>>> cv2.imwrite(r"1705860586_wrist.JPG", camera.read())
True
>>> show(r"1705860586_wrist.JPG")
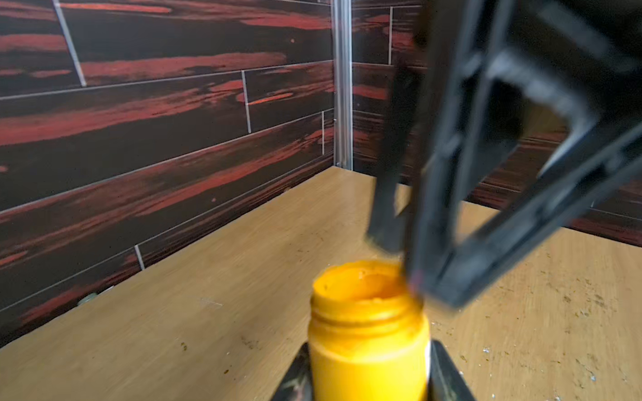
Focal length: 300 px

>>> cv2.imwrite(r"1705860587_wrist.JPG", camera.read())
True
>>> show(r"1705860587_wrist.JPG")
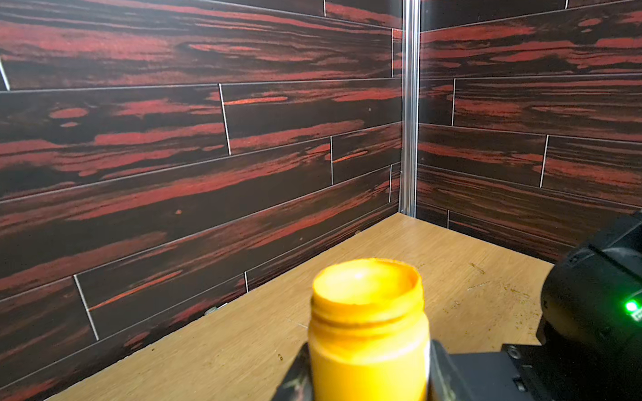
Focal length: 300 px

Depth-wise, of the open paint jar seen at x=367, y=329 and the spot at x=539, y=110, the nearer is the open paint jar seen at x=367, y=329.
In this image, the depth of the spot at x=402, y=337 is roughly 70mm.
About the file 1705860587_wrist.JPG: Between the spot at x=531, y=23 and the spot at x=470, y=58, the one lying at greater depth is the spot at x=470, y=58.
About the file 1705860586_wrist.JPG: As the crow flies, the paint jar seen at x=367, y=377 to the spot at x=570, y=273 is 528mm.
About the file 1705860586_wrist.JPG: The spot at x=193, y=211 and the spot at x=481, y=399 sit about 495mm from each other.
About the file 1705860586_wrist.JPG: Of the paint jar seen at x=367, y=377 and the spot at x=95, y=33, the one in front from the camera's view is the paint jar seen at x=367, y=377.
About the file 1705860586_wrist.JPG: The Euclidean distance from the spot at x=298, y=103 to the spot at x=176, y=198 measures 311mm.
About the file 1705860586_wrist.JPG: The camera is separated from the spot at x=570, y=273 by 429mm.
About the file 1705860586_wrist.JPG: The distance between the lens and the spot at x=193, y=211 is 567mm.
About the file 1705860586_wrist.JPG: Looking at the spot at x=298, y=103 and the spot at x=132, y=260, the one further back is the spot at x=298, y=103.
